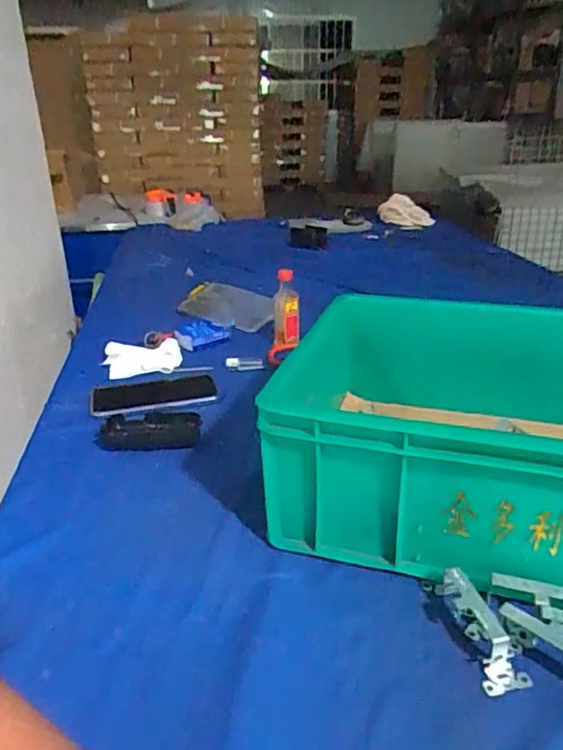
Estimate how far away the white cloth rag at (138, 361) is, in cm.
87.3
